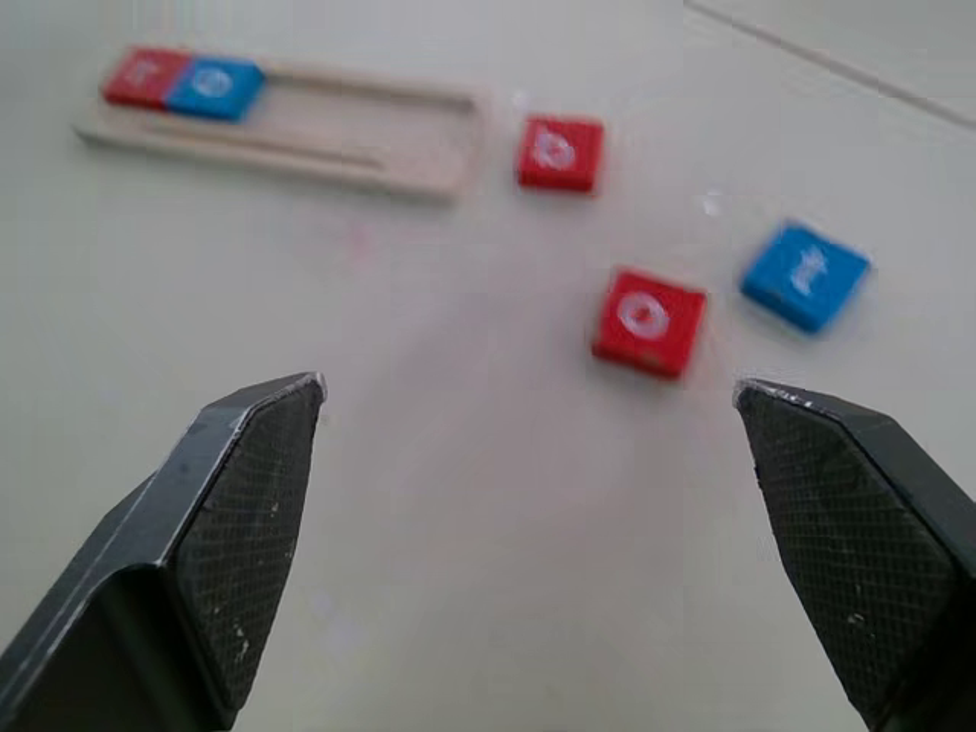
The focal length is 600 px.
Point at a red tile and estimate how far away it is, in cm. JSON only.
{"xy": [651, 316], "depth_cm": 18.9}
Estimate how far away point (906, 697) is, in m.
0.062
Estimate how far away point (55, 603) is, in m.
0.053
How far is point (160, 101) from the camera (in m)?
0.256
